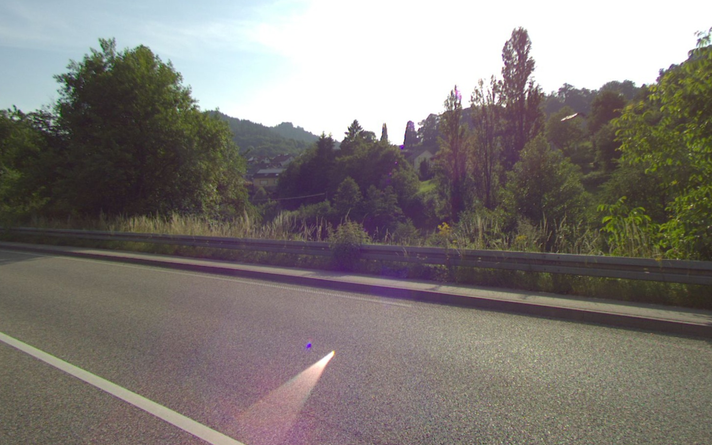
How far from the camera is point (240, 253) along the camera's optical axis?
13.2m

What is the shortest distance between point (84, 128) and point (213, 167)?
5.90 meters

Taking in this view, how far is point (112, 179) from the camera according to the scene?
2035cm

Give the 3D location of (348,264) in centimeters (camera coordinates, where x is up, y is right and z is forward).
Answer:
(-85, -15, 1039)

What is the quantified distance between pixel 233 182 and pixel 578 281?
29.6 m

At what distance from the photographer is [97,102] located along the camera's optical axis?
71.4ft

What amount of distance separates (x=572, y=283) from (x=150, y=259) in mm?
11380

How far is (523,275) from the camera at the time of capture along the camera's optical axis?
8.09 meters

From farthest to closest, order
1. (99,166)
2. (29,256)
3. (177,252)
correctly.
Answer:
(99,166)
(29,256)
(177,252)

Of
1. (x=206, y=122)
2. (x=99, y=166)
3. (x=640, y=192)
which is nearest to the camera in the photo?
(x=99, y=166)

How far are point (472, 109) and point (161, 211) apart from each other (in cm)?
5803

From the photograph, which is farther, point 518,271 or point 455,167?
point 455,167

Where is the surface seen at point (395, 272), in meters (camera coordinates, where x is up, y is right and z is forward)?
(-0.90, 0.77, 9.31)

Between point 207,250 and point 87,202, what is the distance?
37.8ft

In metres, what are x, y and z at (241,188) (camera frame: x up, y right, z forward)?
(2.45, -8.44, 36.63)

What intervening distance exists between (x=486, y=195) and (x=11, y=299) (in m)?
69.8

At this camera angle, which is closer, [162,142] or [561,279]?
[561,279]

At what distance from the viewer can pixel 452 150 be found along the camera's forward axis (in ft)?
259

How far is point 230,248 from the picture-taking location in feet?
44.3

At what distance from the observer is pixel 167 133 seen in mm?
21499

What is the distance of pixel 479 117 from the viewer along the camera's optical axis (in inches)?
2885

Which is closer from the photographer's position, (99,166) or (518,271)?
(518,271)

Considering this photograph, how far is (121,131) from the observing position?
23706mm
